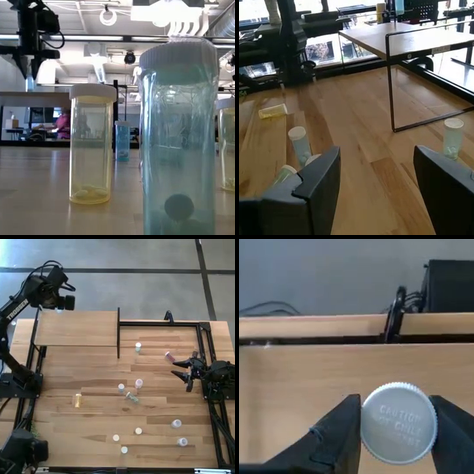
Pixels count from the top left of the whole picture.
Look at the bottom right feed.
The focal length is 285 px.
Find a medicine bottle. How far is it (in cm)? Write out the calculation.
Position in the image: (397, 423)
Edges: (399, 382), (399, 463)
Span in pixels = 463 - 382 = 81 px
Physical span ~ 2.7 cm
Distance from the camera = focal length * physical span / span in pixels = 285 * 2.7 / 81 = 9.5 cm
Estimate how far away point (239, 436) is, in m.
0.19
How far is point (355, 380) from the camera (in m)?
0.19
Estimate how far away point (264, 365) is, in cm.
19.3
